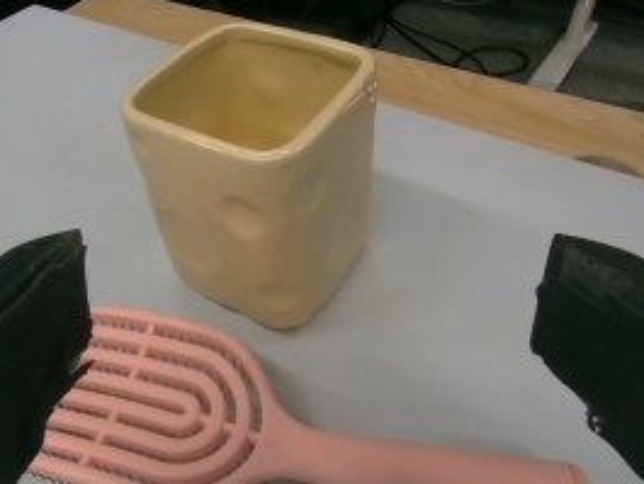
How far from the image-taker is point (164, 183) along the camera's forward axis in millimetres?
202

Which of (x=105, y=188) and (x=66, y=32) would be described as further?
(x=66, y=32)

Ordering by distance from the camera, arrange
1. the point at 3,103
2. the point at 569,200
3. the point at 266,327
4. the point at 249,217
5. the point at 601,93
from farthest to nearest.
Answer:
the point at 601,93, the point at 3,103, the point at 569,200, the point at 266,327, the point at 249,217

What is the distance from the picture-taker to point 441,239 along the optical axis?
294 mm

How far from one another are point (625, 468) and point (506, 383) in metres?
0.049

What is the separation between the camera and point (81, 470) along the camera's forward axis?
0.179 metres

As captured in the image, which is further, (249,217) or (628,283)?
(249,217)

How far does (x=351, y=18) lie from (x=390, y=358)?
1.544 meters

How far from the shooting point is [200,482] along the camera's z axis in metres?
0.184

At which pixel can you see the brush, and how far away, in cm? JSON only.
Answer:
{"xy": [229, 426], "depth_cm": 19.6}

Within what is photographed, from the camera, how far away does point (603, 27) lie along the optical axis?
165.8 cm

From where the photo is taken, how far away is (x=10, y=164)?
34.4cm

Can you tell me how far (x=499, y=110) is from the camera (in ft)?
1.314

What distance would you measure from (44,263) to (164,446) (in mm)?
135

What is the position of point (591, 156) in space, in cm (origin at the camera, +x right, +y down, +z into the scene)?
(17.4, -5.6, 36.6)

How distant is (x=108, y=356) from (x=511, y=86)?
1.169ft

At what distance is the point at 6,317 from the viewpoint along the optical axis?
62 millimetres

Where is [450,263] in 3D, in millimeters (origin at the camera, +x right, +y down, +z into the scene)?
(65, 11, 282)
